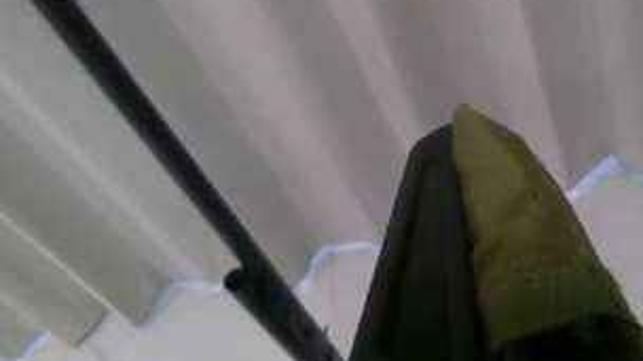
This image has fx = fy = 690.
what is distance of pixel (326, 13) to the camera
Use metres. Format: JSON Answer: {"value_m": 1.115}
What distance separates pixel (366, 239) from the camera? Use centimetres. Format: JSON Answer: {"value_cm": 149.9}
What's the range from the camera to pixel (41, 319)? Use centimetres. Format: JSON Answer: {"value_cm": 158.6}
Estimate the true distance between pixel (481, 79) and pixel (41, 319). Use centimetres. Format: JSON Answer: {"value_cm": 108.6}
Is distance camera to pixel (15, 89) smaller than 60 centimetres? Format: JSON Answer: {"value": false}
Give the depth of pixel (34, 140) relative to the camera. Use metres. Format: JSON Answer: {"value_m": 1.302}
